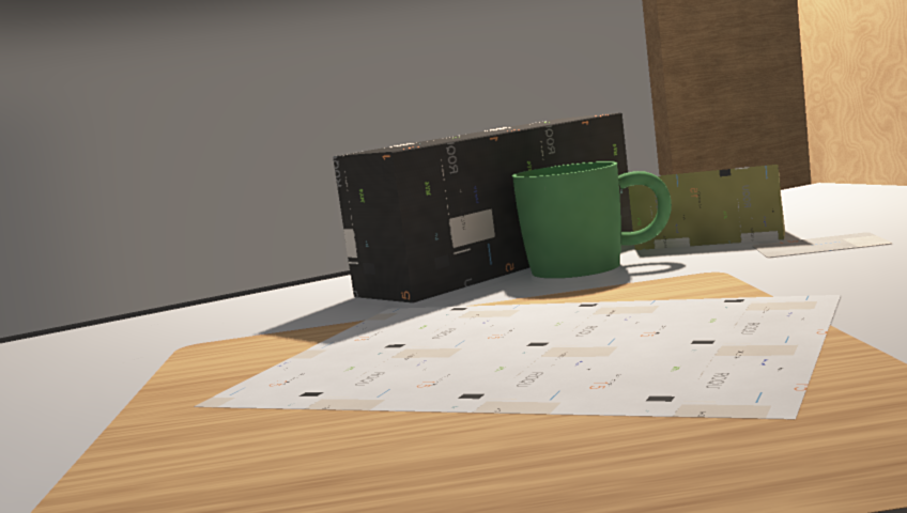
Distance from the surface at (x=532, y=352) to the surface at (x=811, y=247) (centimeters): 28.9 cm
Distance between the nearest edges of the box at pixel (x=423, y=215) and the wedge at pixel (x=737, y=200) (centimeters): 2.4 cm
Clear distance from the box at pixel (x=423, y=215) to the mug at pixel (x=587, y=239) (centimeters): 0.4 cm
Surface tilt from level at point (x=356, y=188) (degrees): 90 deg
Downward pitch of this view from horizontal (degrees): 9 deg
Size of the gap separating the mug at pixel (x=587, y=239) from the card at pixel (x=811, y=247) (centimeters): 6.7 cm
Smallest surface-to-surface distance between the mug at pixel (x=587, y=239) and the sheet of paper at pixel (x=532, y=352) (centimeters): 8.2 cm
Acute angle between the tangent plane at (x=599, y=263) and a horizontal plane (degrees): 82 deg
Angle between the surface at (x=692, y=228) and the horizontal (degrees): 90 deg
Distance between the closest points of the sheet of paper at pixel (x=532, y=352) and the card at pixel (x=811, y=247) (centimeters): 12.4 cm
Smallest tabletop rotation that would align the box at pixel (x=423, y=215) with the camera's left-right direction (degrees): 42 deg
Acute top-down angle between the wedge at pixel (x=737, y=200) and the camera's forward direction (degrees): 69 deg
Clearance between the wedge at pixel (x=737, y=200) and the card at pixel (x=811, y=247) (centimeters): 1.3 cm
